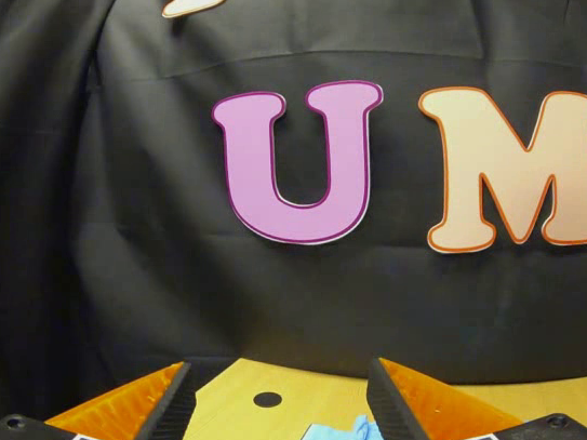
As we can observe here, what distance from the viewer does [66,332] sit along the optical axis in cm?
70.7

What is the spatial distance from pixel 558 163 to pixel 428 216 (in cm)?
25.0

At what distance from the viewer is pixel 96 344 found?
770mm

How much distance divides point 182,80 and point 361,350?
0.688m

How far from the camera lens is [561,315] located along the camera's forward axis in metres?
0.446

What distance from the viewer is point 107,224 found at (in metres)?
0.709

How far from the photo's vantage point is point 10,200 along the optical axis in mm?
553

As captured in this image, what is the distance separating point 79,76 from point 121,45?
0.447ft

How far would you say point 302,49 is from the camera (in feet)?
1.790

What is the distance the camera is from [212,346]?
2.282 ft

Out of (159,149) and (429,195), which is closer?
(429,195)

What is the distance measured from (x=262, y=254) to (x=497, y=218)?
40.7 cm

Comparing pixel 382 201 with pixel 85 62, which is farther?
pixel 85 62

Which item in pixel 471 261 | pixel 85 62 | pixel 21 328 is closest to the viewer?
pixel 471 261

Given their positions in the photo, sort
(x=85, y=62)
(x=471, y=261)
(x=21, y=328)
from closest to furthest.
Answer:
1. (x=471, y=261)
2. (x=21, y=328)
3. (x=85, y=62)

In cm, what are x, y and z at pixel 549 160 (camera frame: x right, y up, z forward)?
(41.1, 10.9, 43.4)

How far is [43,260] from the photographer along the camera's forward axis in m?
0.648

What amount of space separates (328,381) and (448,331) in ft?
0.830

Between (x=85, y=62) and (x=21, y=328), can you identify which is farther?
(x=85, y=62)

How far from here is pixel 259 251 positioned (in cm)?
61.2

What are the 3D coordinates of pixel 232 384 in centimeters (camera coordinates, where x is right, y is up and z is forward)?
(-11.6, -36.1, 59.2)

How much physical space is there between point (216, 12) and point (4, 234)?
2.279 ft

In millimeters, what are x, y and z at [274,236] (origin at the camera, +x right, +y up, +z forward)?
(-34, -32, 596)
